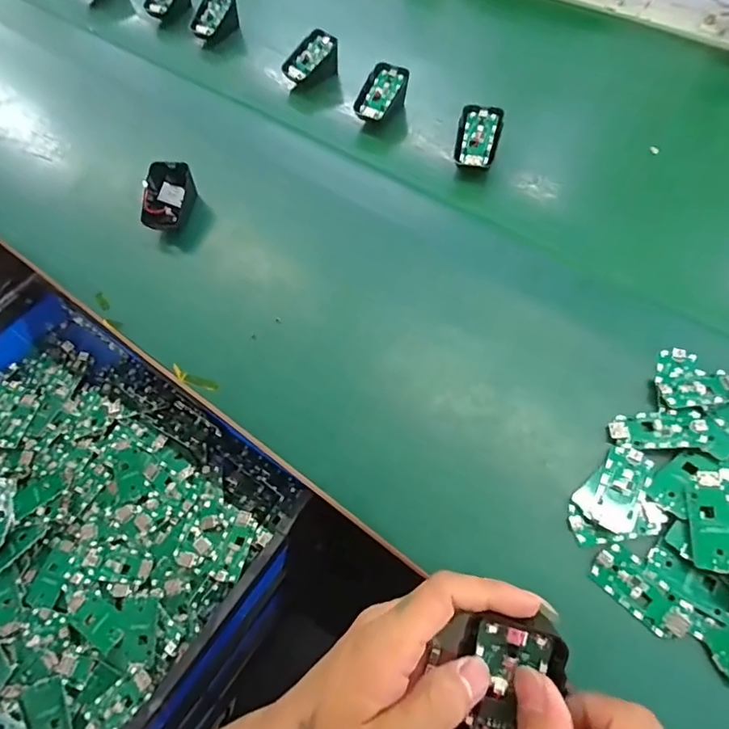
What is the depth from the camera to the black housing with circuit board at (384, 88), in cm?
58.1
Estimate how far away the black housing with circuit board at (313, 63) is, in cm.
61.9
